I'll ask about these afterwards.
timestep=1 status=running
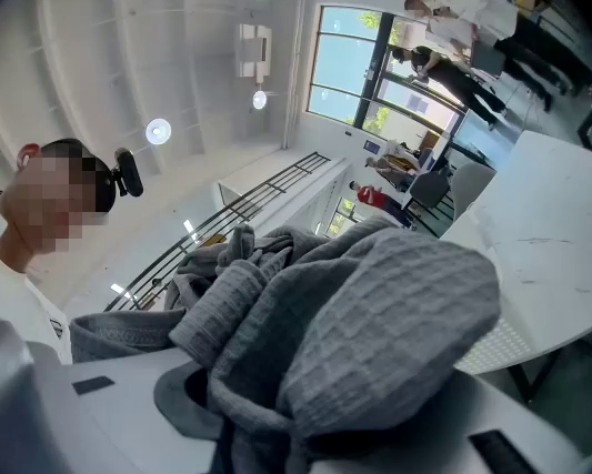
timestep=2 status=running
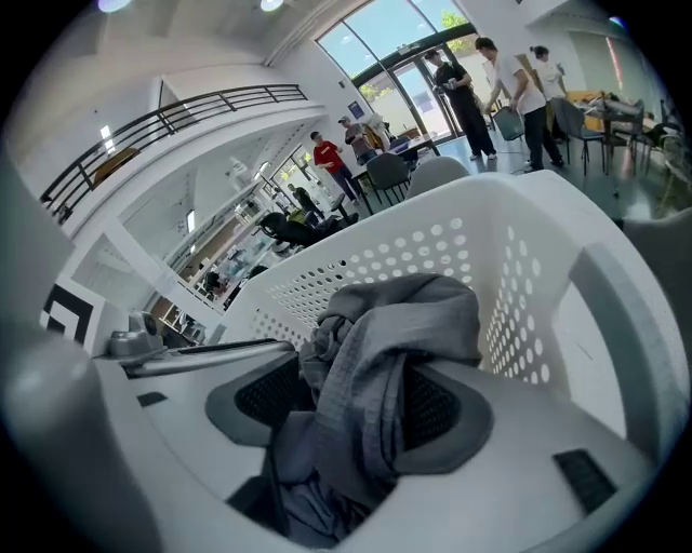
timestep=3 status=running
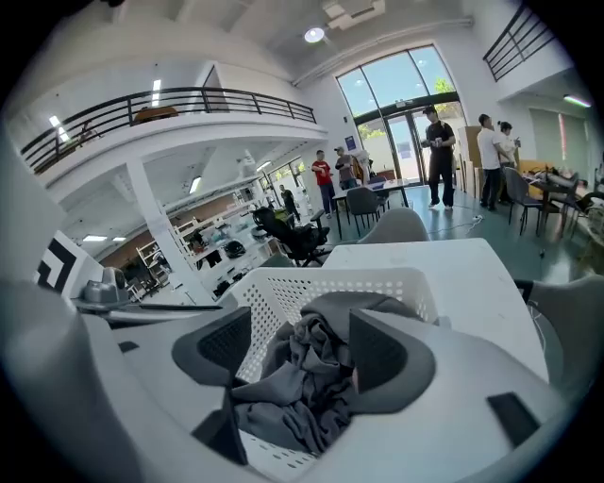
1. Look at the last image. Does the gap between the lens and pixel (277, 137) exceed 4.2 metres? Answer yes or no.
No
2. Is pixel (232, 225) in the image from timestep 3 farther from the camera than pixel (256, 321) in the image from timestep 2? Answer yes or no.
Yes
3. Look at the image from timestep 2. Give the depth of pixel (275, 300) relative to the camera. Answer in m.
0.27
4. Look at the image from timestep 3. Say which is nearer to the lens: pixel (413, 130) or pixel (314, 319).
pixel (314, 319)
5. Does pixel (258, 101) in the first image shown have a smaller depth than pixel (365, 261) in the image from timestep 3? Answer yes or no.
No
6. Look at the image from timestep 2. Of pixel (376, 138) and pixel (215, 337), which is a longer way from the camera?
pixel (376, 138)
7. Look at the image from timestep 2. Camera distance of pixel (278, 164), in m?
4.38
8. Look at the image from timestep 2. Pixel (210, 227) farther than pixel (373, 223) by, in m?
1.91
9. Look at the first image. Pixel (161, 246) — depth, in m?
3.77
